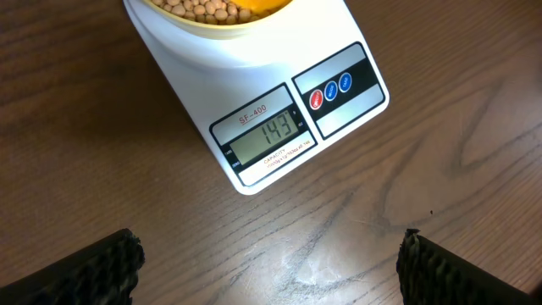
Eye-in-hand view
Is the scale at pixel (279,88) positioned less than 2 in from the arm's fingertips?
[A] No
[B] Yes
A
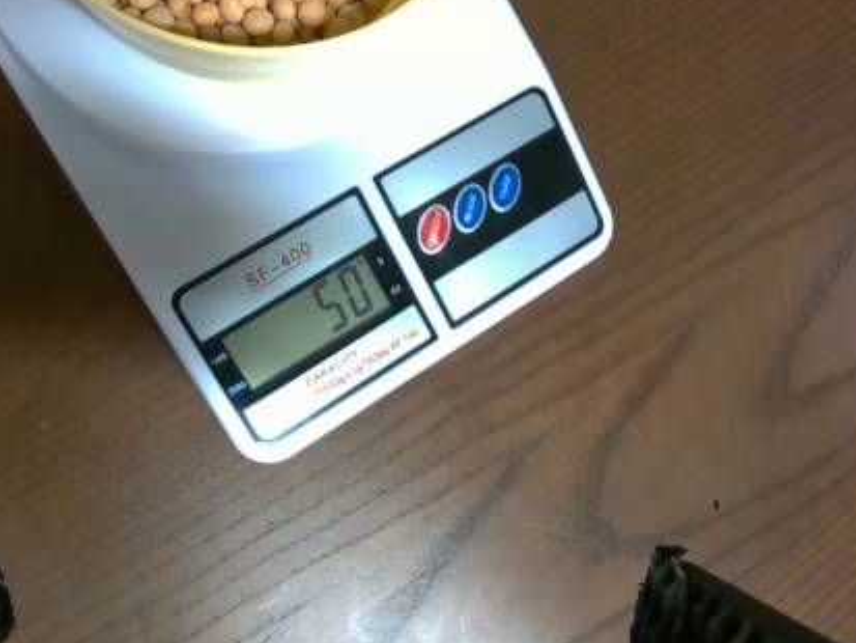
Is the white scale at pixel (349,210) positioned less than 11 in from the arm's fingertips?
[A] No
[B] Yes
B
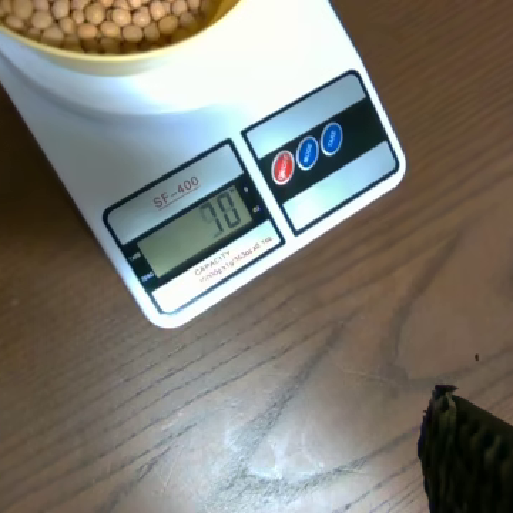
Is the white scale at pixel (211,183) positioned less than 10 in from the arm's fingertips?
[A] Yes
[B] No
A
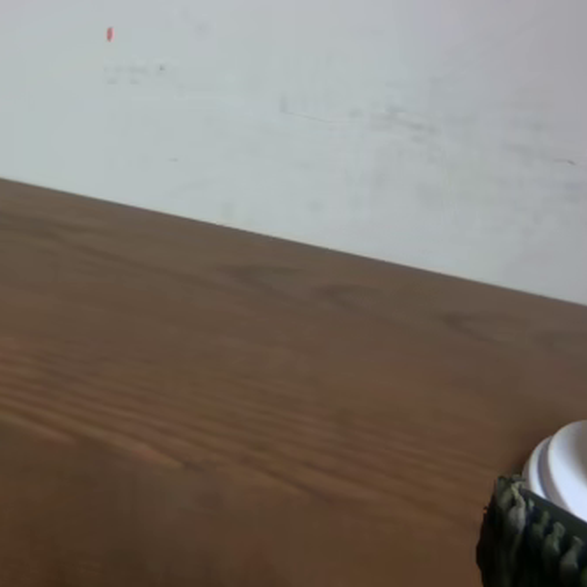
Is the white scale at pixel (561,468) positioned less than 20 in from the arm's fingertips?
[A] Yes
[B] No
A
